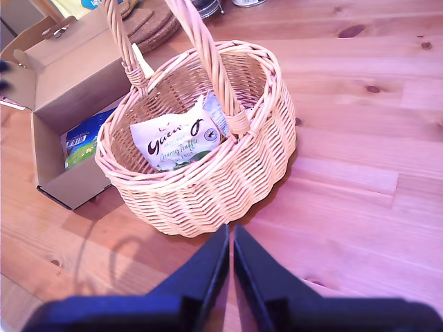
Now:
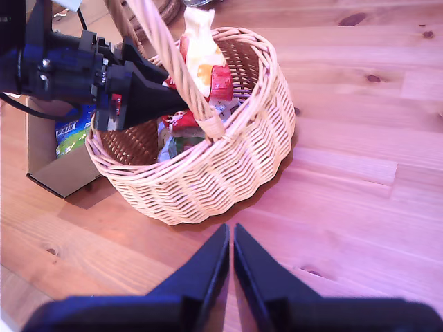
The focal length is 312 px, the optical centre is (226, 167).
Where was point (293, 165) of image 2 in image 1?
[295, 175]
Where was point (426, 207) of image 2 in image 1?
[428, 216]
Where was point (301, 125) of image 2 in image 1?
[302, 135]
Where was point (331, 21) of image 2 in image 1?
[330, 33]
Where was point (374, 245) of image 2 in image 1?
[377, 255]
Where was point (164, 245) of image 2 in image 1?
[167, 255]
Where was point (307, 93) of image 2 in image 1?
[308, 104]
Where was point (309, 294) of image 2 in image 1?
on the gripper
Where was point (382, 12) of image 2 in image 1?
[380, 23]
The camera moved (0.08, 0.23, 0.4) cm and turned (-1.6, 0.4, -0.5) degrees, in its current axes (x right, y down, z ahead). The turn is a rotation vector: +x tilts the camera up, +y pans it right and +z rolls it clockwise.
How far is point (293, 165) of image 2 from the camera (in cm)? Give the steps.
In image 1: (295, 175)
Lens distortion: small
Without the rotation = (295, 175) rotated by (1.6, -0.4, 0.5) degrees = (293, 167)
Shift in y = 167 - 165 = 2 px, too small to triangulate
Depth by eye ≈ 36.7 cm
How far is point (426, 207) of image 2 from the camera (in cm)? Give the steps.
In image 1: (428, 216)
Lens distortion: small
Without the rotation = (428, 216) rotated by (1.6, -0.4, 0.5) degrees = (424, 209)
Shift in x = 424 - 426 = -2 px, too small to triangulate
Depth by eye ≈ 29.4 cm
